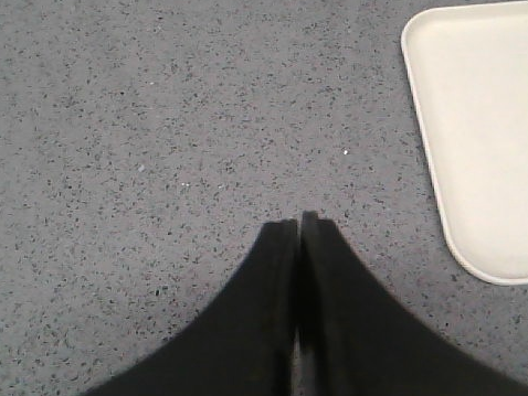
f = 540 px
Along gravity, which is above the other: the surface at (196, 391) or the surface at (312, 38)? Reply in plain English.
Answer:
The surface at (196, 391) is higher.
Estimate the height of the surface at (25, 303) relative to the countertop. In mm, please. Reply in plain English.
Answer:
Its height is 0 millimetres.
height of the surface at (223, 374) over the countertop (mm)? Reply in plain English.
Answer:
Its height is 266 millimetres.
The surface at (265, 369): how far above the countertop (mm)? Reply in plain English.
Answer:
It's 265 millimetres up.
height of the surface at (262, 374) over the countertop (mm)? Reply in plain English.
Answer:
It's 266 millimetres up.
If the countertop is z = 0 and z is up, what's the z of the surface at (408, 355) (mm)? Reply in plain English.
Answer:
Its height is 262 millimetres.
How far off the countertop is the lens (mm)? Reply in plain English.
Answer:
It's 336 millimetres up.
